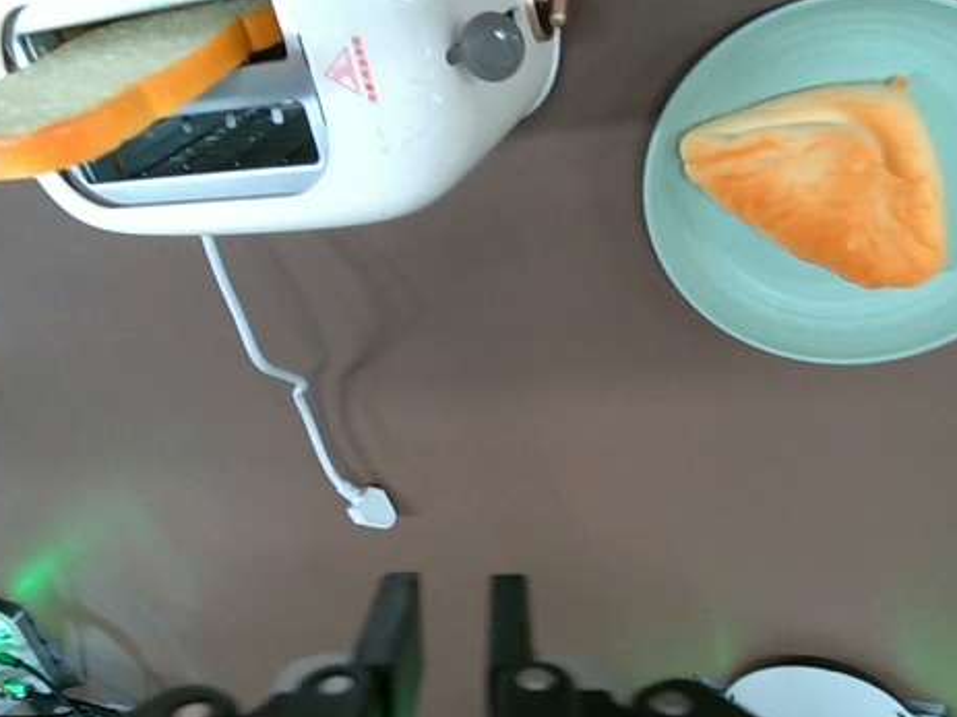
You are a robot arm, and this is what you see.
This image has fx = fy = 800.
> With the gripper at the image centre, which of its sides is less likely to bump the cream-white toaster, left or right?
right
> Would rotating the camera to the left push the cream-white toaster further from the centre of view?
no
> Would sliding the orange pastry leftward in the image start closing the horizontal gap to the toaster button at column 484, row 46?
yes
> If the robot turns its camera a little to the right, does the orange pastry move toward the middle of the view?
yes
